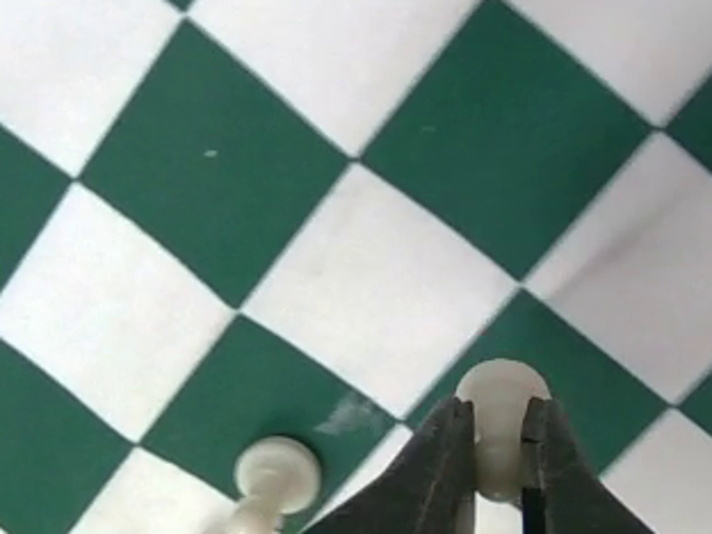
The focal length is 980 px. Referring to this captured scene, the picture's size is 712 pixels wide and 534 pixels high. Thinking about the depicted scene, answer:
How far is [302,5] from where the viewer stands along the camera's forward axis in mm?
168

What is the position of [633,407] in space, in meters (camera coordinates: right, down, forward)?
(0.052, 0.026, 0.178)

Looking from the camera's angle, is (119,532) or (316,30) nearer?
(316,30)

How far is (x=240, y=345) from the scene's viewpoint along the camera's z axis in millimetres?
191

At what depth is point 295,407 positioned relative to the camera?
0.19 m

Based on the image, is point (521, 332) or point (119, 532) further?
point (119, 532)

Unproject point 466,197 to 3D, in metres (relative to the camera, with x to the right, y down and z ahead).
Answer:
(0.020, -0.012, 0.172)

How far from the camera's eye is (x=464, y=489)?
103 mm

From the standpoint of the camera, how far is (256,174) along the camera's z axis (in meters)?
0.18

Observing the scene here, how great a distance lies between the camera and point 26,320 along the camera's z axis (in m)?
0.20

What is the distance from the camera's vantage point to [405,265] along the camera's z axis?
0.587 ft

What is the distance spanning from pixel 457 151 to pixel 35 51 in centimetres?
7.4

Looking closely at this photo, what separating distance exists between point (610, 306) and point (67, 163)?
0.329 ft

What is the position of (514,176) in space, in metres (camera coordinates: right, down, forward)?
(0.028, -0.016, 0.169)

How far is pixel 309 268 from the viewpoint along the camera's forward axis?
0.18m

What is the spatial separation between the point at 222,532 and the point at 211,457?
0.058 ft

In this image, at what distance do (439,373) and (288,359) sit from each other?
28 mm

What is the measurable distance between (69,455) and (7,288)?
3.6 cm

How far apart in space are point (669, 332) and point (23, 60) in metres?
0.12

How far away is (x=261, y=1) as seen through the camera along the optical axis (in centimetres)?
16.9
